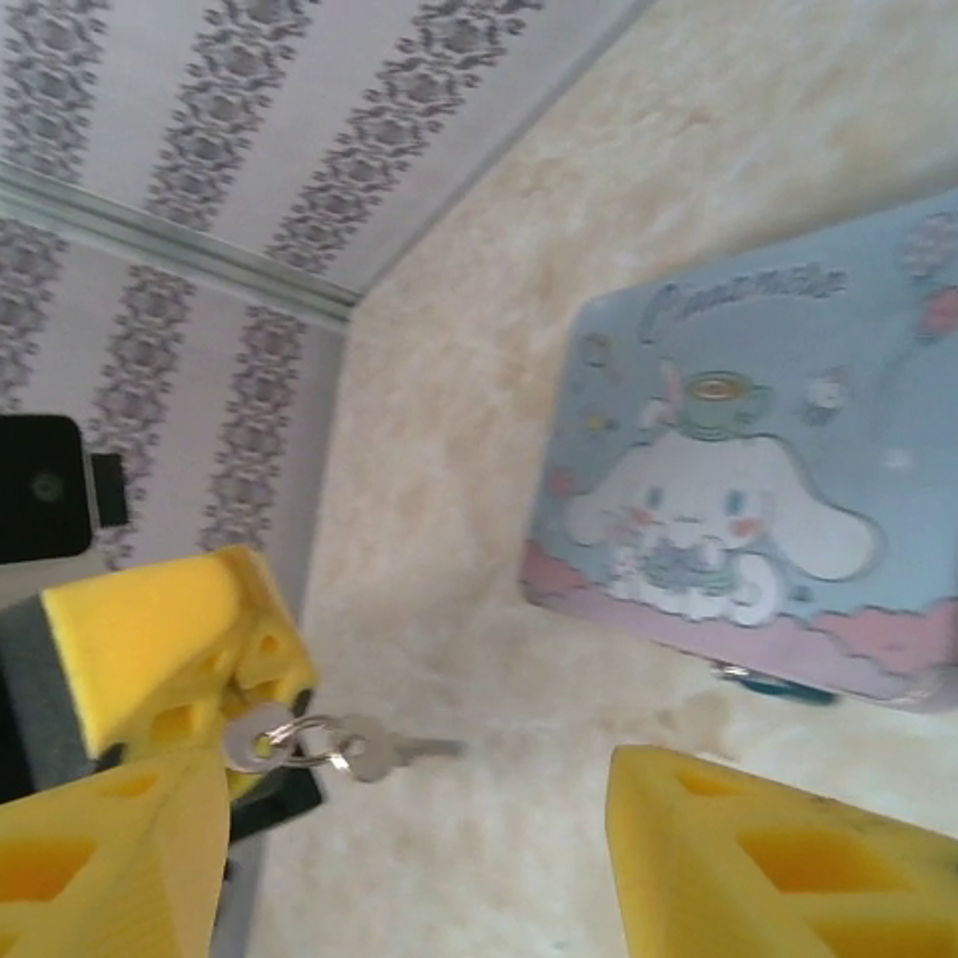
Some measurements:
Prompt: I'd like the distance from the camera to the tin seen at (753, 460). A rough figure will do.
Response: 9 inches

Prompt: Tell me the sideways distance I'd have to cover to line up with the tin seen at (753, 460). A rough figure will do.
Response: 4 inches right

